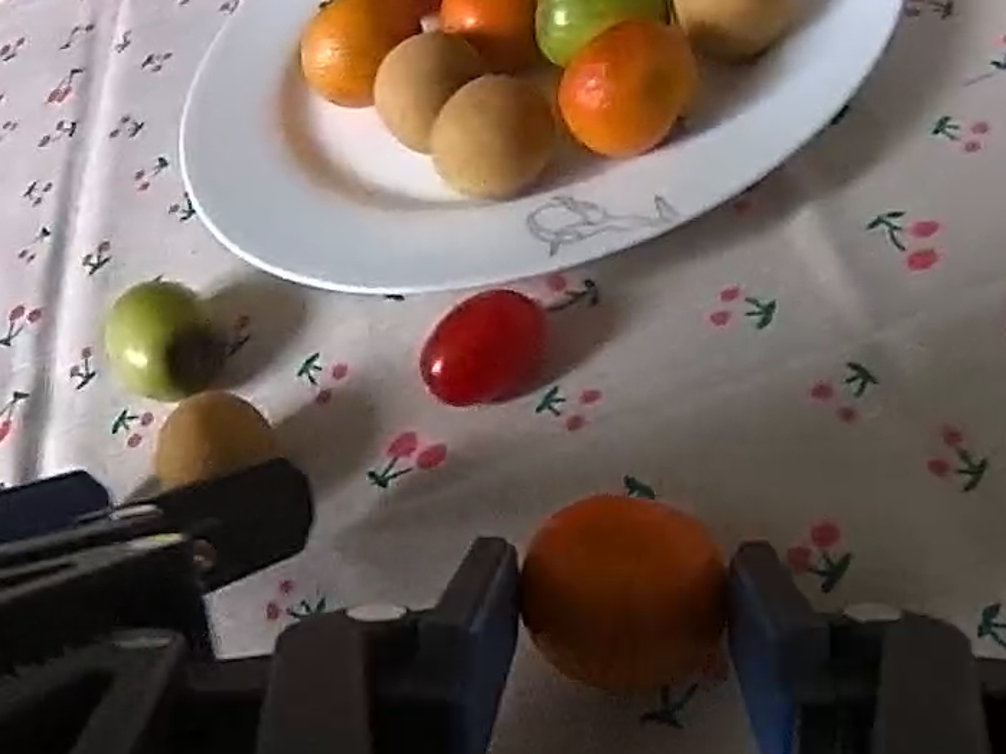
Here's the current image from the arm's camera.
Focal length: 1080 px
The distance between the lens and the orange seen at (619, 583) is 135 millimeters.
To grasp the kiwi seen at (490, 134), the gripper must open about 27 millimeters.
The camera sees the kiwi seen at (490, 134) at a depth of 235 millimeters.
Measured point to point, the orange seen at (619, 583) and the kiwi seen at (490, 134) are 128 millimeters apart.
